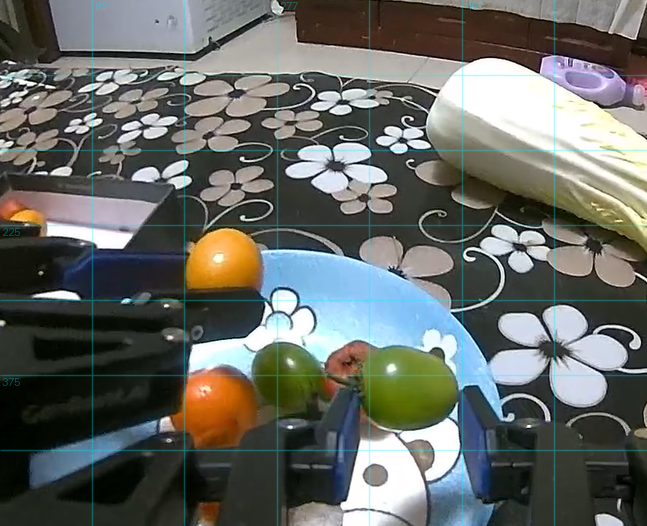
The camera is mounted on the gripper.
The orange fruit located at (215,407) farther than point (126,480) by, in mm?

144

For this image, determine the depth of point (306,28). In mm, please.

1909

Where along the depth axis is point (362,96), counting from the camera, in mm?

514

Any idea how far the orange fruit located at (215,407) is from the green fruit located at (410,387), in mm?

110

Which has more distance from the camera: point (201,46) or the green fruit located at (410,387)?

point (201,46)

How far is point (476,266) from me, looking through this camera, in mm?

327

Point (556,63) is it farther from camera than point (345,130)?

Yes.

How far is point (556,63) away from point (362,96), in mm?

1243

